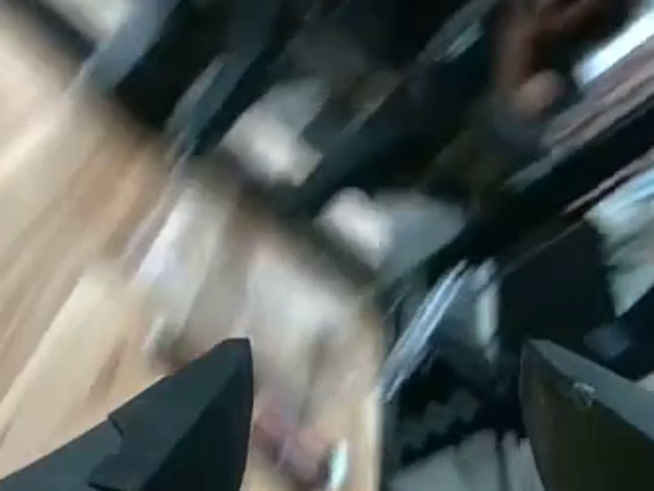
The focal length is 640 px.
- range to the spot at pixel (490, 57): 273mm.
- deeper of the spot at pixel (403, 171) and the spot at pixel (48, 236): The spot at pixel (48, 236).
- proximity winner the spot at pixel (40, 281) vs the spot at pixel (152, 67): The spot at pixel (40, 281).
